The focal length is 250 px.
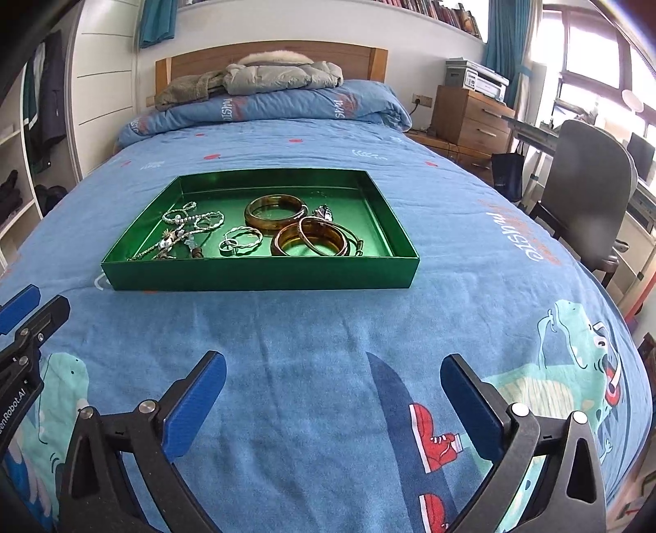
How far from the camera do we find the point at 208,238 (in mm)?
256

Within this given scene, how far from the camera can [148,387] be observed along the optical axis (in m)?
0.133

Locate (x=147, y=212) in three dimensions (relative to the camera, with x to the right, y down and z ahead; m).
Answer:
(-0.232, -0.083, 0.244)

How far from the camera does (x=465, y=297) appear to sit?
8.84 inches

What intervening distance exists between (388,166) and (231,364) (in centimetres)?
52.3

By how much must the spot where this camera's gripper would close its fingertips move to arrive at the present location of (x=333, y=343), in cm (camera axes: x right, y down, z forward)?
(-0.2, 0.9, 4.7)

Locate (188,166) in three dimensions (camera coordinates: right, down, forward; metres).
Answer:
(-0.319, -0.249, 0.448)

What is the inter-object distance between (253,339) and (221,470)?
3.78 inches

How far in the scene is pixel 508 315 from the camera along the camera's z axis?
21.0 cm

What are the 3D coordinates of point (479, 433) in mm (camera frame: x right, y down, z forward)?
(50, 53, 65)

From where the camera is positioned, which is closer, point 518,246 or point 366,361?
point 366,361

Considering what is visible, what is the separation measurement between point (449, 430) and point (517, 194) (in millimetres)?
1803

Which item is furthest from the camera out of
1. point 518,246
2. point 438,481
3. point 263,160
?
point 263,160

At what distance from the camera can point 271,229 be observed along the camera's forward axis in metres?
0.269

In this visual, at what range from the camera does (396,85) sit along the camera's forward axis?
137.0 cm

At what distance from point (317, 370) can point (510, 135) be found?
209.0 cm

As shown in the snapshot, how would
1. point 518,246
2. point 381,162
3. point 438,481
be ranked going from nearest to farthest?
point 438,481
point 518,246
point 381,162

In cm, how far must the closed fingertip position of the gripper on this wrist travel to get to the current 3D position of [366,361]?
4.9

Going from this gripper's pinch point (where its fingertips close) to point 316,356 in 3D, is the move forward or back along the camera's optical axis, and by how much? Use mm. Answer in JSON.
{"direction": "forward", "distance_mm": 39}

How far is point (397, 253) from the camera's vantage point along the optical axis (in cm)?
24.6

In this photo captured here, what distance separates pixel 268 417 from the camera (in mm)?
134

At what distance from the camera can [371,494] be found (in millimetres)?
104

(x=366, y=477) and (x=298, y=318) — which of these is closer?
(x=366, y=477)

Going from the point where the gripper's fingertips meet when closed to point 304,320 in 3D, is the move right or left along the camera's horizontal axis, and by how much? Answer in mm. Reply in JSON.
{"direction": "left", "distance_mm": 23}

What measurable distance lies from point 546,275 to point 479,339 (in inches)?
8.01

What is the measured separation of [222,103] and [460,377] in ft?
4.328

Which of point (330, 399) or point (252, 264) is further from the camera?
point (252, 264)
